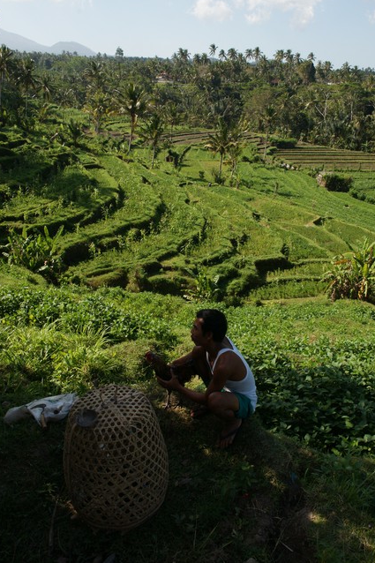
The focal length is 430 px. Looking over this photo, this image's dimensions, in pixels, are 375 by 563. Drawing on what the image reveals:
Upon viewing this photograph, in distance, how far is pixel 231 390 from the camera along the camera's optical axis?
4.09 meters

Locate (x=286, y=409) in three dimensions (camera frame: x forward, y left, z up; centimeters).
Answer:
(488, -112, -145)

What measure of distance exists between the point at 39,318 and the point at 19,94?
5466 cm

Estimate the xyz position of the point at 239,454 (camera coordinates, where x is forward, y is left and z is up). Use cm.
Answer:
(395, -48, -158)

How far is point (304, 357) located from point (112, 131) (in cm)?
5378

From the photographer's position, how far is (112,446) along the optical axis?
3.02m

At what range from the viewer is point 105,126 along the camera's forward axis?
56.8m

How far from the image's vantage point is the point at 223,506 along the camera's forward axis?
3367 millimetres

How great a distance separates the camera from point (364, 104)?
73.5m

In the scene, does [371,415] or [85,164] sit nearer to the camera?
[371,415]

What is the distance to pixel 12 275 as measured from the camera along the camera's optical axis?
39.6 ft

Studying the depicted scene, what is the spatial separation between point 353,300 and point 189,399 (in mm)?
14308

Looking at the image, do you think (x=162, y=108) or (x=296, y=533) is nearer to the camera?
(x=296, y=533)

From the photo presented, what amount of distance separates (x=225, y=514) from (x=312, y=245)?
76.4ft

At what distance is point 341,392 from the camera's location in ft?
17.3

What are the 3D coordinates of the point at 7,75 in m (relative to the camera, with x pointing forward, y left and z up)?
(40.65, 16.91, 19.38)

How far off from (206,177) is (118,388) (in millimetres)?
39187

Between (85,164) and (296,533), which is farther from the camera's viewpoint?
(85,164)

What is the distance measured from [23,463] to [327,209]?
36.0m

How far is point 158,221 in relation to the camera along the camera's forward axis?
23.2 meters

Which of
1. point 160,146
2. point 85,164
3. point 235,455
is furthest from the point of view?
point 160,146

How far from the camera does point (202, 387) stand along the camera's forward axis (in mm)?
5039

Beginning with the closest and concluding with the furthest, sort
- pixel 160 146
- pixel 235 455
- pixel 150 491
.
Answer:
pixel 150 491, pixel 235 455, pixel 160 146
